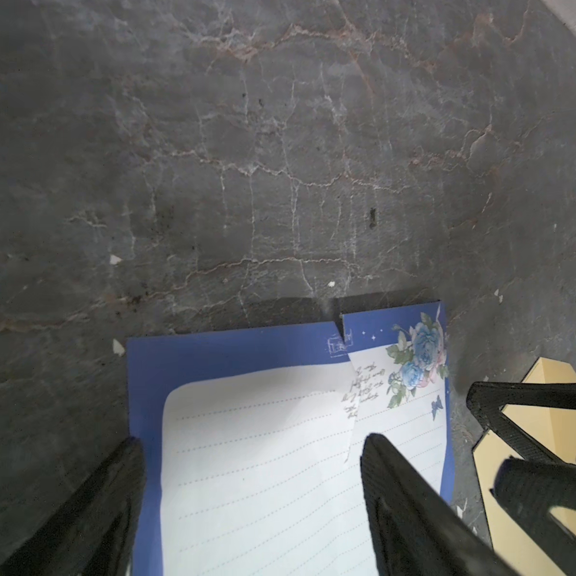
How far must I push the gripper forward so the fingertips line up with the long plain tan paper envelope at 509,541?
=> 5.9 cm.
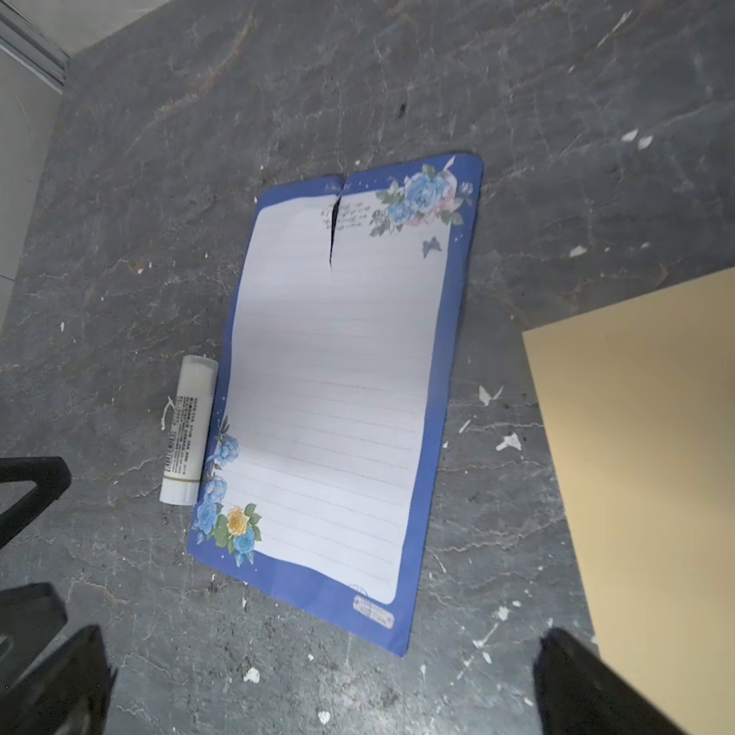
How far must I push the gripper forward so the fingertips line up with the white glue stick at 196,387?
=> 21.6 cm.
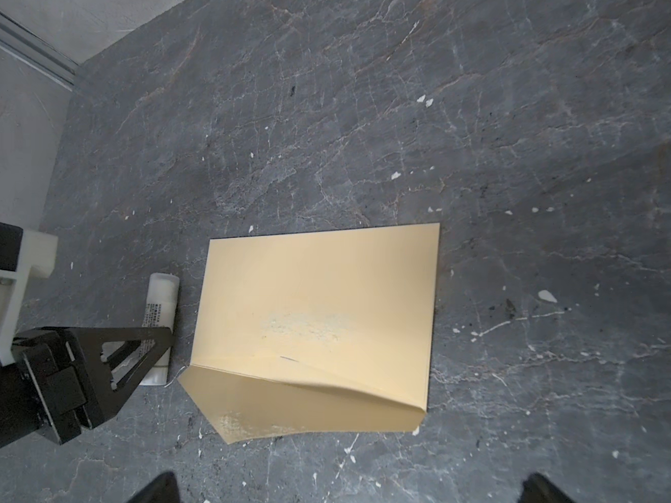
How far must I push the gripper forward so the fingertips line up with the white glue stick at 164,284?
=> 23.2 cm.
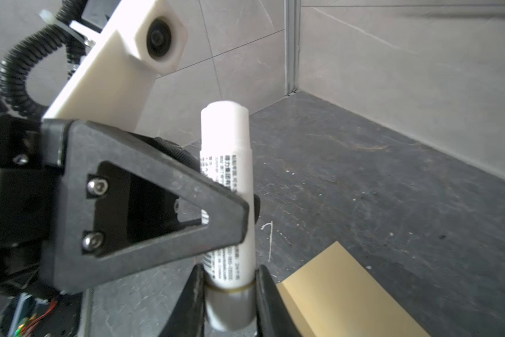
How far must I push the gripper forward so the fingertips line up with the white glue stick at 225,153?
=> 1.4 cm.
